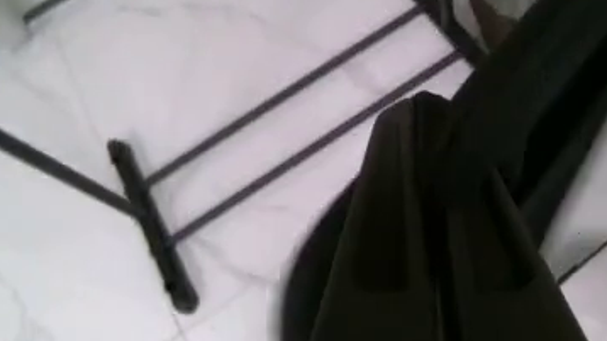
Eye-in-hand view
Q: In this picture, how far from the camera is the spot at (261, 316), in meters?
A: about 1.013 m
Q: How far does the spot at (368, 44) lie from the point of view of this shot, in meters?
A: about 1.155 m
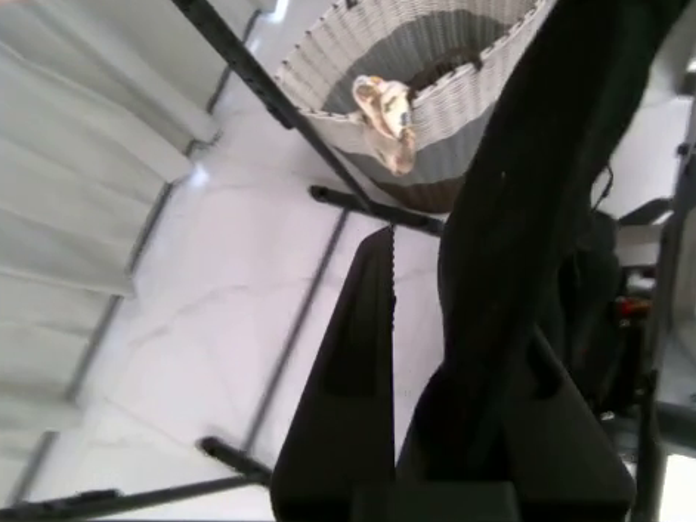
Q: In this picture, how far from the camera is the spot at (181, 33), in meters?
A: about 1.454 m
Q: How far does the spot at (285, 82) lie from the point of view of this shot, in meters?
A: about 0.969 m
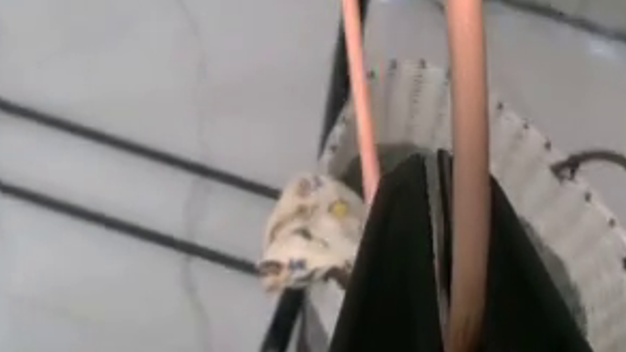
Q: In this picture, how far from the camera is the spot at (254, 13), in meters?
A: about 1.427 m
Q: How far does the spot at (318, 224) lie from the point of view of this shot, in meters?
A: about 0.629 m
